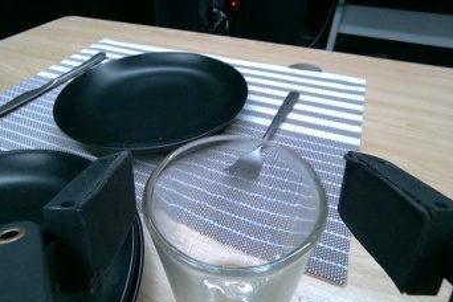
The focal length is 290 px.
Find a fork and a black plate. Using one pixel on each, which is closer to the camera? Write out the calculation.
Fork: at (247, 167), depth: about 13.7 cm
Black plate: at (152, 101), depth: about 34.0 cm
Compare the depths: 13.7 < 34.0
Answer: fork
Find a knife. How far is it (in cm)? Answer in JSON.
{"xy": [32, 94], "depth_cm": 37.0}
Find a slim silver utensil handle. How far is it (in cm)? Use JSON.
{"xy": [293, 96], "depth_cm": 35.0}
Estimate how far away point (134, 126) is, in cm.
30.3
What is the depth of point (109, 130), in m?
0.299
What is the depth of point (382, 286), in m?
0.180
